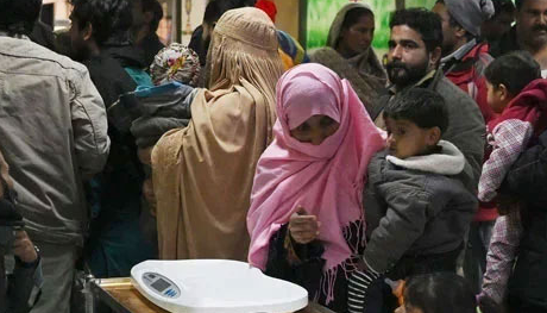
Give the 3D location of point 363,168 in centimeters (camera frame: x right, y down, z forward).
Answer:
(26, 3, 289)

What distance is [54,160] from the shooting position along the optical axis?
3213 mm

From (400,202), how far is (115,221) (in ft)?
3.97

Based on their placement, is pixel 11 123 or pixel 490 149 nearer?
pixel 11 123

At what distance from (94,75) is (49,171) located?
47 cm

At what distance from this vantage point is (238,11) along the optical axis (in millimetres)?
3264

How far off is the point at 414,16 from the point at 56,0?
624 centimetres

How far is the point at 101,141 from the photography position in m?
3.24

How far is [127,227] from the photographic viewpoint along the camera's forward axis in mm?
3521

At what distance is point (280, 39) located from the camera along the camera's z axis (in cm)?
434

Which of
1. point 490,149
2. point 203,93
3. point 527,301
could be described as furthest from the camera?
point 490,149

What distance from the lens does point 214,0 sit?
14.4 feet

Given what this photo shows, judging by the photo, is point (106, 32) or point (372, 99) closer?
point (106, 32)

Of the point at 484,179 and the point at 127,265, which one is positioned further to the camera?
the point at 127,265

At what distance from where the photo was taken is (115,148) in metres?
3.49

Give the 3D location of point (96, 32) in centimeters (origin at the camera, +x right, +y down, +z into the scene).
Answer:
(-63, -44, 362)

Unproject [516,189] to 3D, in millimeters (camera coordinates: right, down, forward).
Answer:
(666, 91, 2704)

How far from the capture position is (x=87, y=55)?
12.1 feet

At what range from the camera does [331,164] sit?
291 centimetres

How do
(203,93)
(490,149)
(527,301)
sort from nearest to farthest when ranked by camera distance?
(527,301) → (203,93) → (490,149)

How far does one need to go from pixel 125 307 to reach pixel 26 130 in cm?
101

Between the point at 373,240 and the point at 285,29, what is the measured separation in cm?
756

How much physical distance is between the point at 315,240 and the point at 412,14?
3.37ft
